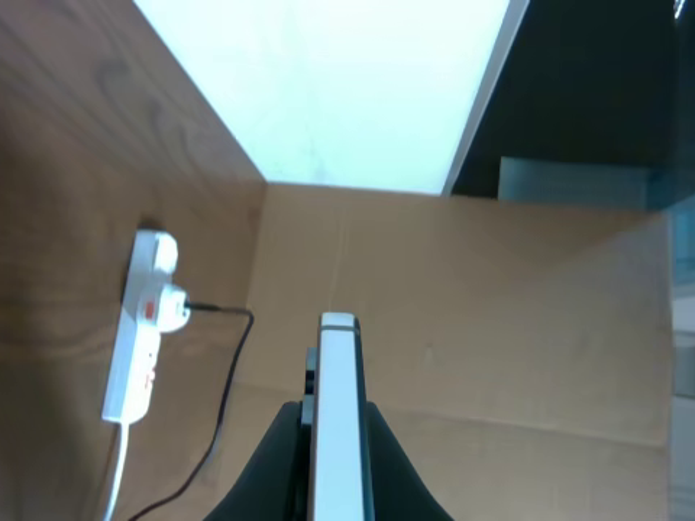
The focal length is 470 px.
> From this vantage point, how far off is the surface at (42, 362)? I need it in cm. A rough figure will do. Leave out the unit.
39
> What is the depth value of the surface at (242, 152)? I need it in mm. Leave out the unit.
825
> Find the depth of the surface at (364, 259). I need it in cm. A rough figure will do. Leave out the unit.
91
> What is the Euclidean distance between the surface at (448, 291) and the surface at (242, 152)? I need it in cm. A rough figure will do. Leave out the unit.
45
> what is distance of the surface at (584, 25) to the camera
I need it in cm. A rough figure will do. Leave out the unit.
55
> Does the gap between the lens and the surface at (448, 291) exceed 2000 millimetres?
no
